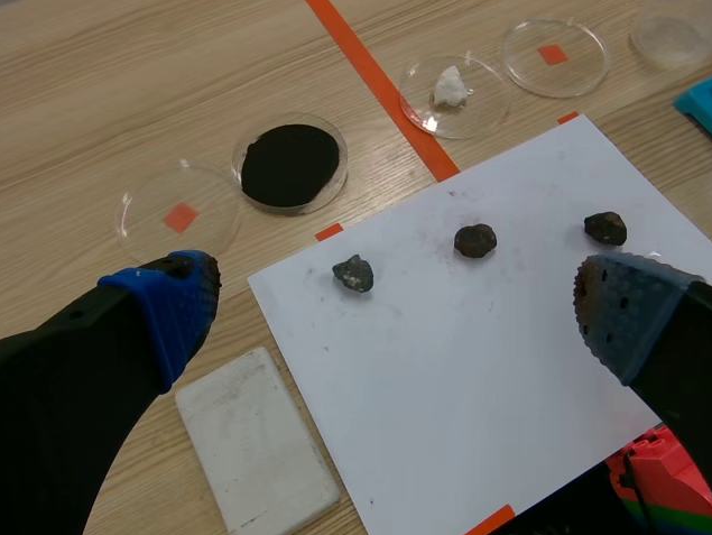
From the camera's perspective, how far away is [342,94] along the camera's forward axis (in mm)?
375

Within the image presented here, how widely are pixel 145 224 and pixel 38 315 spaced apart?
0.306ft

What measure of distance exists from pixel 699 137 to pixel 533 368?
0.24 m

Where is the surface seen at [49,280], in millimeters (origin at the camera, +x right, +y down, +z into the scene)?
(-218, 10, 313)

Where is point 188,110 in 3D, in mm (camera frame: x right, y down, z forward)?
(-141, -132, 374)

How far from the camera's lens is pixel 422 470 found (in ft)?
0.83

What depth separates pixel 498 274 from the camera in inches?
11.92

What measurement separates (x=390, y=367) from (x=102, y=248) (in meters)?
0.23

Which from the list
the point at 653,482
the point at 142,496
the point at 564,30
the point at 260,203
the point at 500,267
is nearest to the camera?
the point at 653,482

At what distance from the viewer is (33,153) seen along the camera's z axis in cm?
36.1

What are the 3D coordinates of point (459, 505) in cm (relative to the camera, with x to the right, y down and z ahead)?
(5.9, 13.5, 24.5)

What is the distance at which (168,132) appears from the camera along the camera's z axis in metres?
0.36

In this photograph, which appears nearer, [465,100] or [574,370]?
[574,370]

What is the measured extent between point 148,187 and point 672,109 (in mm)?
425

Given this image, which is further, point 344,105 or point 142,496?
point 344,105

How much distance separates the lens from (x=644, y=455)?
0.772ft

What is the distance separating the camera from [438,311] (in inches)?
11.56

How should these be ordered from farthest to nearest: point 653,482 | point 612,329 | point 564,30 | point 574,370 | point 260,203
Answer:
point 564,30 → point 260,203 → point 574,370 → point 653,482 → point 612,329

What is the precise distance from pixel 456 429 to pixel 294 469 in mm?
98

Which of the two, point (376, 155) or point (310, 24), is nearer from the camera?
point (376, 155)

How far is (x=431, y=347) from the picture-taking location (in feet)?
0.93

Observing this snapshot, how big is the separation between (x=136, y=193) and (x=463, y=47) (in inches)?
11.96

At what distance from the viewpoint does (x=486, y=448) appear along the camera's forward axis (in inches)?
10.13
